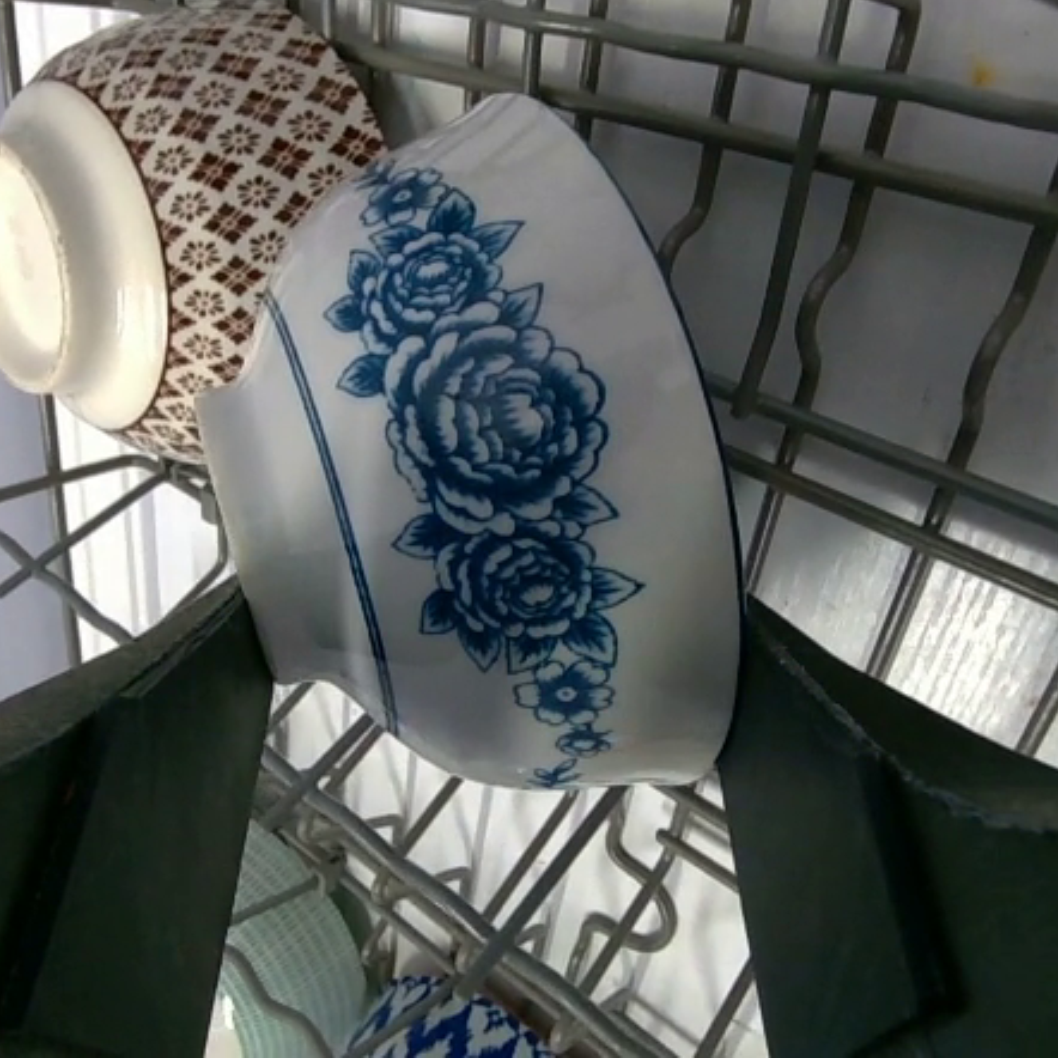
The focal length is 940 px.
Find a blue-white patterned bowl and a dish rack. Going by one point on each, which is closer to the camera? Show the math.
Blue-white patterned bowl: at (463, 458), depth ~ 10.4 cm
Dish rack: at (815, 137), depth ~ 15.4 cm
Depths: 10.4 < 15.4
Closer: blue-white patterned bowl
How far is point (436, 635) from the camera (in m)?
0.108
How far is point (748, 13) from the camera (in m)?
0.160
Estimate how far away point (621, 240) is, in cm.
10.6
